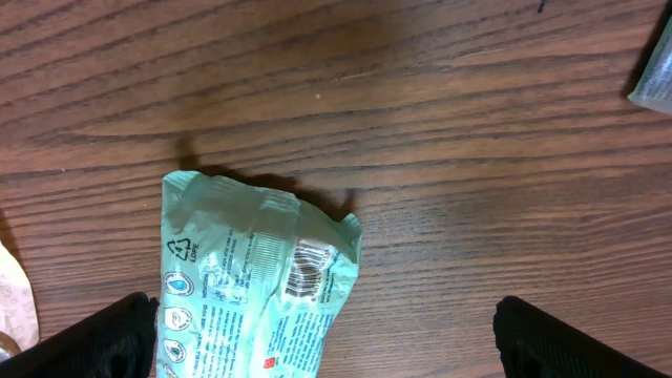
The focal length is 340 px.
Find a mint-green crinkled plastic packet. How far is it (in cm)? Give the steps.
Location: (252, 289)
Edges: (161, 274), (355, 280)
Span in pixels = sqrt((355 - 161)^2 + (280 - 274)^2) = 194 px
Real span: about 7.7 cm
Distance from the camera = focal length * real span / span in pixels = 340 * 7.7 / 194 = 13.5 cm
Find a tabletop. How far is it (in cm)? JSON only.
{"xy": [474, 158], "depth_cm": 13.1}
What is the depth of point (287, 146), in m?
0.131
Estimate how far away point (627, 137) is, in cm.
12.6
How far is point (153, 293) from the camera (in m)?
0.168
